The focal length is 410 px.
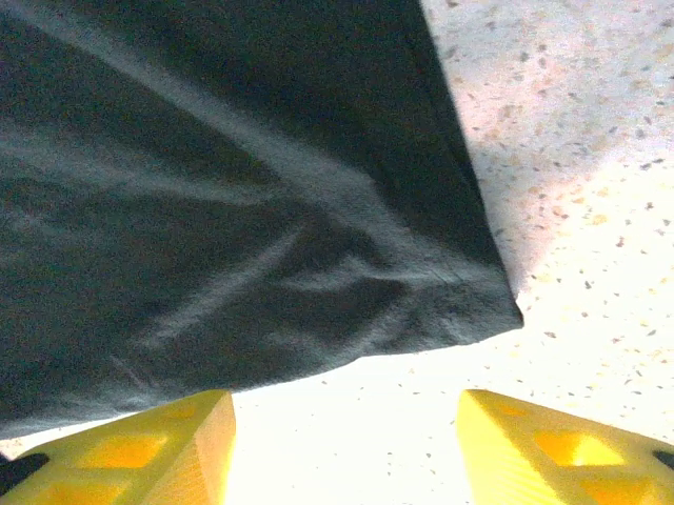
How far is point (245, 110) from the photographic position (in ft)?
0.453

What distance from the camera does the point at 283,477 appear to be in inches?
8.74

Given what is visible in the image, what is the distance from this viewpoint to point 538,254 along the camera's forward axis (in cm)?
13.7

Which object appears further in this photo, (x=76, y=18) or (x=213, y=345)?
(x=213, y=345)

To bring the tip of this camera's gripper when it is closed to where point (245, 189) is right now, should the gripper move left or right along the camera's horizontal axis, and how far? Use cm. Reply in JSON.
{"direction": "left", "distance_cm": 3.6}

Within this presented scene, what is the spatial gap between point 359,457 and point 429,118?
15.9 centimetres

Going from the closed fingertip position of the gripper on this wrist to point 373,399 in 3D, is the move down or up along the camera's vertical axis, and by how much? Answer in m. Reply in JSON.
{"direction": "down", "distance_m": 0.029}

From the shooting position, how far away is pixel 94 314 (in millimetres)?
203

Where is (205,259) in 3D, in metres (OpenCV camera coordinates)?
(-0.056, 0.001, 0.172)

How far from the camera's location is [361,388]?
0.596ft

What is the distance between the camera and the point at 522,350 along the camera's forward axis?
0.153 m

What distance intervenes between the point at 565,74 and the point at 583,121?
0.015 meters

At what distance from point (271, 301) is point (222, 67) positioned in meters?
0.090

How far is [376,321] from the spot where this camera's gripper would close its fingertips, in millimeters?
70

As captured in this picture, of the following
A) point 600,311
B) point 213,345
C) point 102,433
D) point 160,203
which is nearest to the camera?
point 102,433

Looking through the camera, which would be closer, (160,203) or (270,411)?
(160,203)

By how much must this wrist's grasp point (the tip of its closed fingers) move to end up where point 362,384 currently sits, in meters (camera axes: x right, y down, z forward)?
(0.009, 0.021, 0.087)

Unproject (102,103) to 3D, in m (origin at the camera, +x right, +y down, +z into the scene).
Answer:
(-0.089, -0.058, 0.154)

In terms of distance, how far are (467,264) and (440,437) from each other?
8.7 centimetres

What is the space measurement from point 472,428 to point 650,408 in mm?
110

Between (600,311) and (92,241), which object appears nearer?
(600,311)

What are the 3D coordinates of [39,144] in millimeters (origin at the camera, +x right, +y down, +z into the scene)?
(-119, -45, 162)

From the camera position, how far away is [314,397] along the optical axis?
0.192 meters

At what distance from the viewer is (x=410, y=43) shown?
0.122 m

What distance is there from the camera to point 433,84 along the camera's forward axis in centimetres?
12.5

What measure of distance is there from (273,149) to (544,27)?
3.49 inches

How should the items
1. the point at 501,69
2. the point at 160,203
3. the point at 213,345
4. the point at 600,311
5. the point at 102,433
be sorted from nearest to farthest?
the point at 102,433 < the point at 501,69 < the point at 600,311 < the point at 160,203 < the point at 213,345
